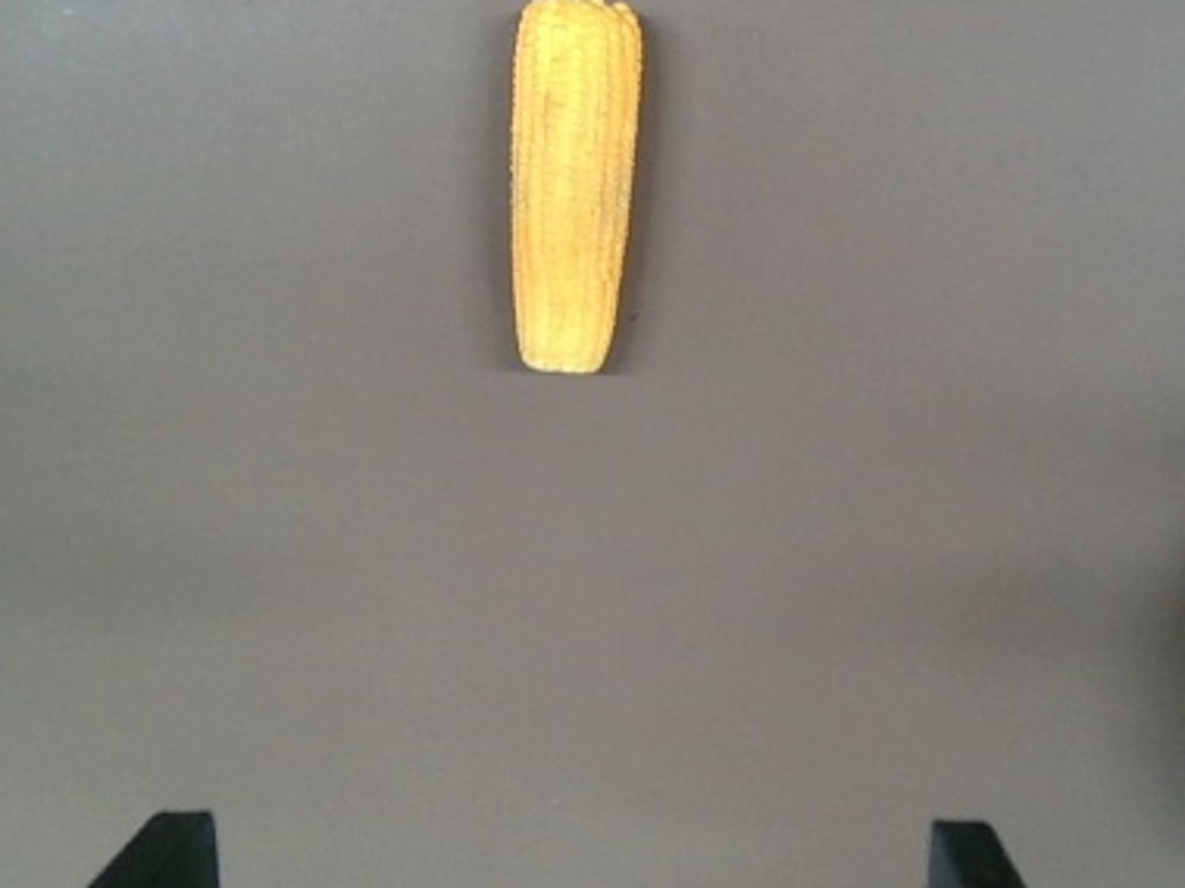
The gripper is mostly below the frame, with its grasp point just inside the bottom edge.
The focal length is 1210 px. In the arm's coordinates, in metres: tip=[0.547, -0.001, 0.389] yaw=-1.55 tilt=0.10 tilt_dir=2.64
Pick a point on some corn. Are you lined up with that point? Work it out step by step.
Corn: pixel (576, 76)
Spot straight below the gripper: (675, 364)
Error right in the image ≈ -0.036 m
Error up in the image ≈ 0.123 m
Image right, in the arm's axes = (cos(yaw), sin(yaw)) = (cos(-1.55), sin(-1.55)) = (0.021, -1.000)
Image up, in the arm's axes = (-sin(yaw), cos(yaw)) = (1.000, 0.021)
Move = error right · image right + error up · image up = -0.036 · (0.021, -1.000) + 0.123 · (1.000, 0.021) = (0.122, 0.039) m
Goal = tip + move = (0.547, -0.001) + (0.122, 0.039) = (0.669, 0.038) m
Length of the move = √(0.122² + 0.039²) = 0.128 m
Lined up (within 0.02 m)? 0.128 ≥ 0.02, so no
